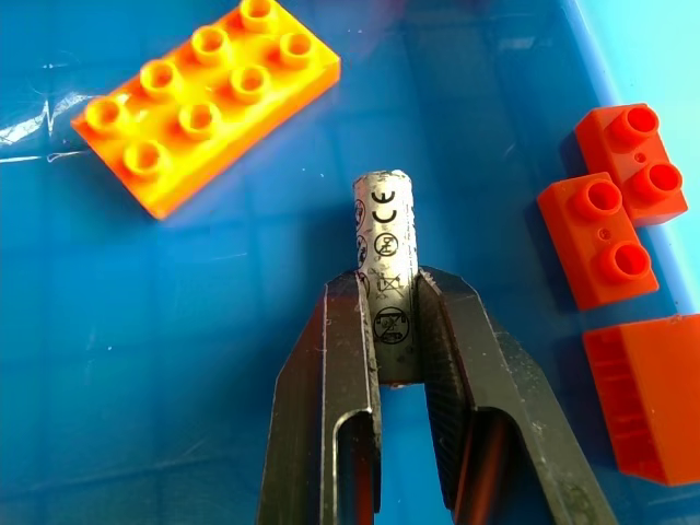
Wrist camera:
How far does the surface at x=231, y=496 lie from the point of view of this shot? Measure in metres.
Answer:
0.095
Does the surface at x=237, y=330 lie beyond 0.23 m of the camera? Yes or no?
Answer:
no
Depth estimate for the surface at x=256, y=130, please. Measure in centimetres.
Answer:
11.2
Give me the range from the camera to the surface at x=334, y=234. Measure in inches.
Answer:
4.4
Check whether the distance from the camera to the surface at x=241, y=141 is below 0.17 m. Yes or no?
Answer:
yes
